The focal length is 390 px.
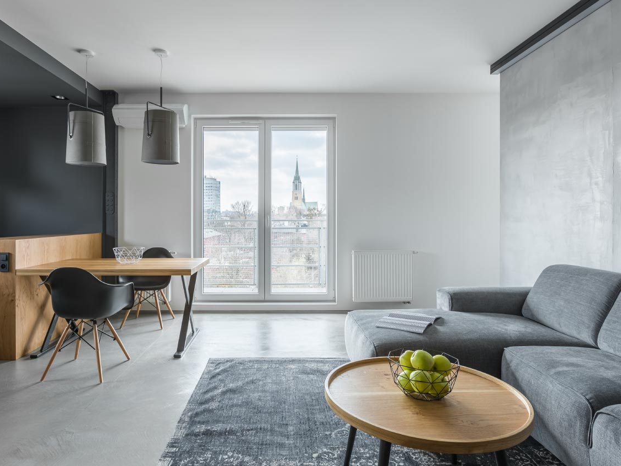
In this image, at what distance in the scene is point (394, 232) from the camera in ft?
15.8

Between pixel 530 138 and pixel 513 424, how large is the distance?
286 centimetres

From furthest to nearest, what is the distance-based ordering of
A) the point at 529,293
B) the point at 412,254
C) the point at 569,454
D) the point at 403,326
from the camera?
the point at 412,254 > the point at 529,293 > the point at 403,326 > the point at 569,454

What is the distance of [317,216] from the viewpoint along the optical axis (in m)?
4.88

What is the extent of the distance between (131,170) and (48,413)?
3134mm

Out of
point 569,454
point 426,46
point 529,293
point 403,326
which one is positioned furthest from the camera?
point 426,46

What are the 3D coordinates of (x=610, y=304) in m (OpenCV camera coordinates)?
(1.68, 0.40, 2.24)

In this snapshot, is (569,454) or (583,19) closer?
(569,454)

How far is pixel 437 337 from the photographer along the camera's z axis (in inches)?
88.3

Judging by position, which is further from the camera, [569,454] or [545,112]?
[545,112]

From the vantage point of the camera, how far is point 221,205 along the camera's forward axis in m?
4.82

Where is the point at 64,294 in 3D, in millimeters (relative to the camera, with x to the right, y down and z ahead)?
(-1711, 428, 2609)

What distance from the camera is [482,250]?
4.90 metres

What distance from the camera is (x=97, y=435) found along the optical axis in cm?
195

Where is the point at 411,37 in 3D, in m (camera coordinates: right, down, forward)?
(0.87, -1.68, 3.37)

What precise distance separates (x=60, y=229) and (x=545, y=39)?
5.34 meters

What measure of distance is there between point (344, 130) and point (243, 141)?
4.15 ft

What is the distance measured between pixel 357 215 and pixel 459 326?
8.25ft

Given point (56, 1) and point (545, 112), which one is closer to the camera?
point (56, 1)

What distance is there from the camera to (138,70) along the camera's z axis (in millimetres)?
3927

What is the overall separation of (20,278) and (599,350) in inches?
156

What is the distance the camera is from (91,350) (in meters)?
3.23

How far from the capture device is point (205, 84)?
172 inches
